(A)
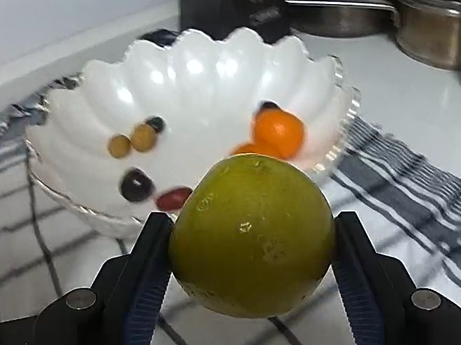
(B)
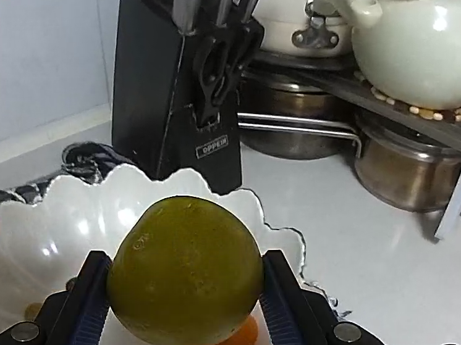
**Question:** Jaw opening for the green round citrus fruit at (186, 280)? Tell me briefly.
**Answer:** The real-world width of the green round citrus fruit at (186, 280) is close to 4.1 cm.

